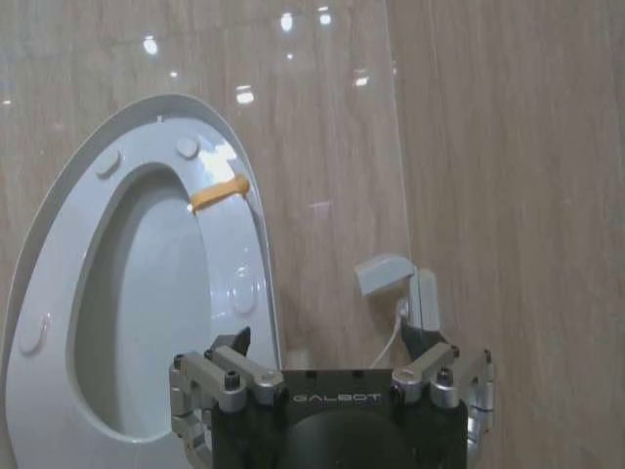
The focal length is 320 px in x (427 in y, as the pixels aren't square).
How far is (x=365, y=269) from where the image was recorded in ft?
1.831

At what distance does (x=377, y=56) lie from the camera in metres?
0.610

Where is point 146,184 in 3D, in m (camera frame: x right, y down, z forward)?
(-0.269, -0.070, 0.500)

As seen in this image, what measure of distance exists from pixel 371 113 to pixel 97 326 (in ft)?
1.724

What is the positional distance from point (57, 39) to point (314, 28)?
20.05 inches

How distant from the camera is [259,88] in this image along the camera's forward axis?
0.610 meters

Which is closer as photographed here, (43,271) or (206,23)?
(43,271)

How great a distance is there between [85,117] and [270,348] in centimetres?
54.5

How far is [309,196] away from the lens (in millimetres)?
589

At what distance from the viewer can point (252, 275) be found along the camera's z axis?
386mm

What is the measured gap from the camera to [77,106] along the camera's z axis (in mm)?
610

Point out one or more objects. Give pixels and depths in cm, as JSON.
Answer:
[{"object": "raised lid", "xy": [116, 134], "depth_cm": 51.5}]

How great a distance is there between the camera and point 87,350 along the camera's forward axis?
1.480 feet

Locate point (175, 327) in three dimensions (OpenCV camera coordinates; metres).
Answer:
(-0.211, 0.095, 0.471)

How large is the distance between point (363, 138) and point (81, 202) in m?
0.472

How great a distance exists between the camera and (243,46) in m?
0.618
